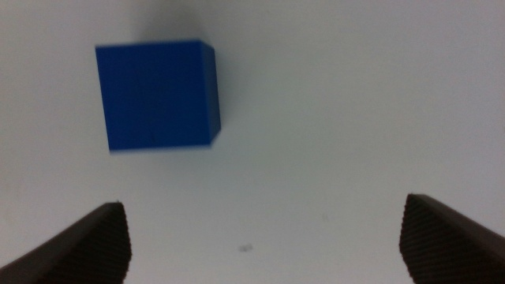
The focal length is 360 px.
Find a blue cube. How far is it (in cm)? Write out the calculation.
Location: (158, 80)
Opposite edges: (155, 42), (161, 147)
Apparent size = √((161 − 155)² + (147 − 42)²) = 105 px
Physical size ≈ 4.9 cm
Distance = focal length × physical size ÷ apparent size = 360 × 4.9 ÷ 105 = 16.8 cm
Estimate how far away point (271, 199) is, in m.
0.23
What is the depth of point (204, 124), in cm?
17.1
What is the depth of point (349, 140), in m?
0.22
